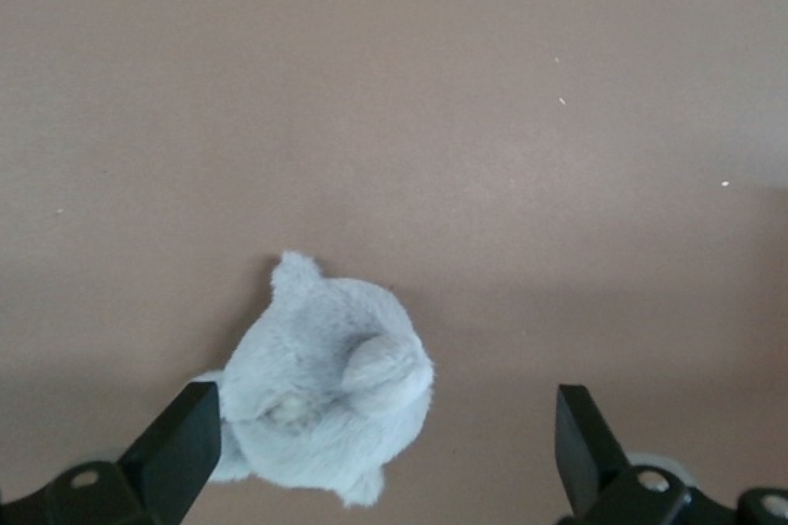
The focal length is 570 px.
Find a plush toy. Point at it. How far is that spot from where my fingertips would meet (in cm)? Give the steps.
Where the fingertips would meet: pixel (387, 417), depth: about 16.4 cm
Plush toy: pixel (325, 385), depth: about 22.5 cm
Forward = object depth - fingertip depth = 22.5 - 16.4 = 6.1 cm
Right of the fingertips: about -2.8 cm
Down from the fingertips: about 1.1 cm
Total distance = sqrt(forward^2 + right^2 + down^2) = sqrt(6.1^2 + (-2.8)^2 + 1.1^2) = 6.8 cm
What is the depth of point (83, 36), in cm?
26.1
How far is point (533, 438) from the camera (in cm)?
32.2
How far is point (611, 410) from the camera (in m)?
0.340
